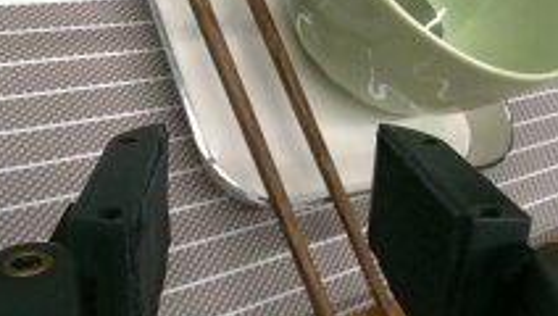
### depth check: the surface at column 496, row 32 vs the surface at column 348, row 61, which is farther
the surface at column 496, row 32

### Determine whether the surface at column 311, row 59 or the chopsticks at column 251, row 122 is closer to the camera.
the chopsticks at column 251, row 122

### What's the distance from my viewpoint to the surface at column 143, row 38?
21 cm

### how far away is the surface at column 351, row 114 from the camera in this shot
24 cm

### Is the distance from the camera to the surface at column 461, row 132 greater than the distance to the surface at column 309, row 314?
yes

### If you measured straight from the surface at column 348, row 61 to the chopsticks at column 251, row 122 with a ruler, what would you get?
4 cm

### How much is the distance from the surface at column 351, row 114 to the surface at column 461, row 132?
6 cm

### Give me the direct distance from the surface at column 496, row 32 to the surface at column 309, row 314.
15 cm

